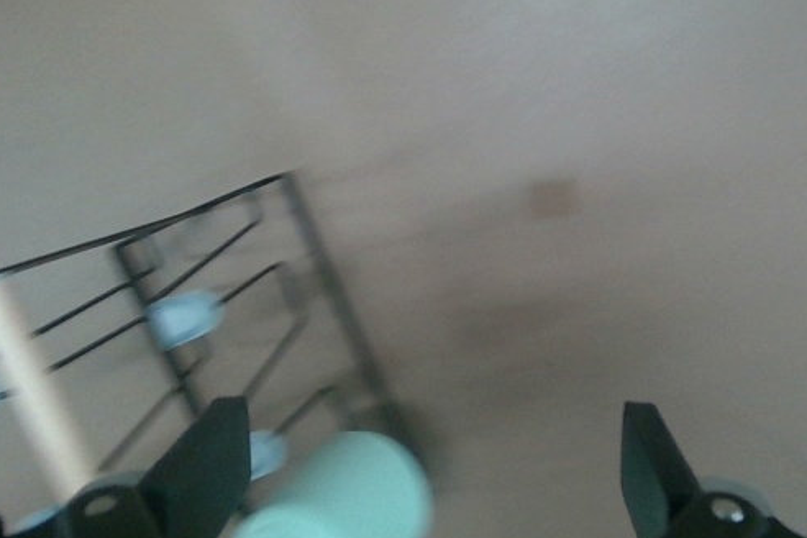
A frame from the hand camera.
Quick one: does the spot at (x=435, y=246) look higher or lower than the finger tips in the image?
In the image, the spot at (x=435, y=246) appears higher than the finger tips.
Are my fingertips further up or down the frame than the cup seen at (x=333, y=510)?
In the frame, the fingertips appear further up.
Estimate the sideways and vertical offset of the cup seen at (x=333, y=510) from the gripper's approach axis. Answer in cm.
Move 6 cm to the left and 11 cm down.
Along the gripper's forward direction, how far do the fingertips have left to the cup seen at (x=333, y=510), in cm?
About 13 cm.
